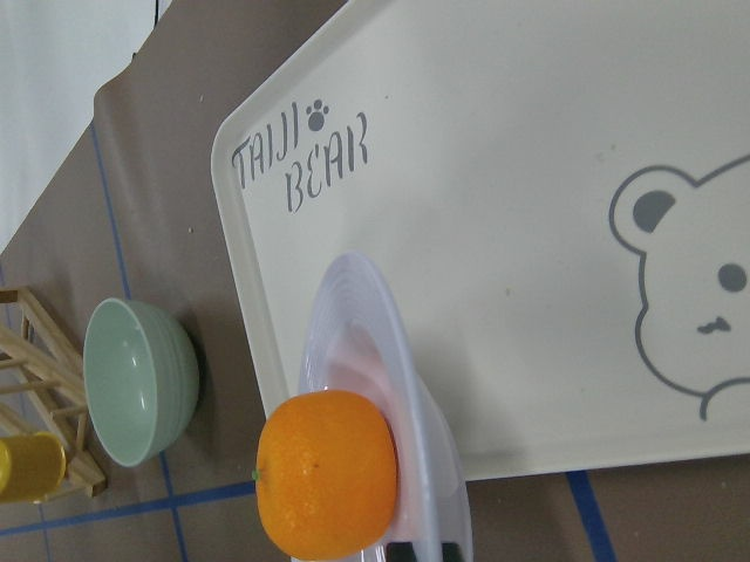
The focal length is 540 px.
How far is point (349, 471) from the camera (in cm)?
19.7
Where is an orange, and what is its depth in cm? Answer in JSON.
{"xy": [326, 471], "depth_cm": 19.5}
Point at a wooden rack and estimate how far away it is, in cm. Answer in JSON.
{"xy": [48, 374], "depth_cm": 59.5}
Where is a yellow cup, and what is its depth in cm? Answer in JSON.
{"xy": [32, 459], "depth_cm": 57.5}
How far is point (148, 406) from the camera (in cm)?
48.8
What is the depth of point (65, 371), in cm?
59.7
